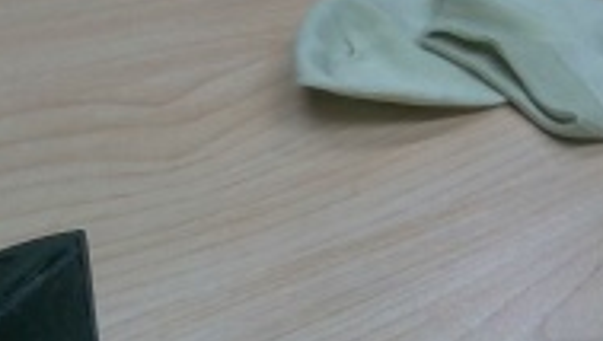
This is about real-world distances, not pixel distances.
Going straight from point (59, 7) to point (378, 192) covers 6 in.
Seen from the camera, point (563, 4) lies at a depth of 9 in.
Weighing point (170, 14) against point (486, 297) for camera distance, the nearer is point (486, 297).
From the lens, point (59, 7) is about 10 in away.
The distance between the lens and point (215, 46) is 9 in.
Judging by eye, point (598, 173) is 7 in from the camera.
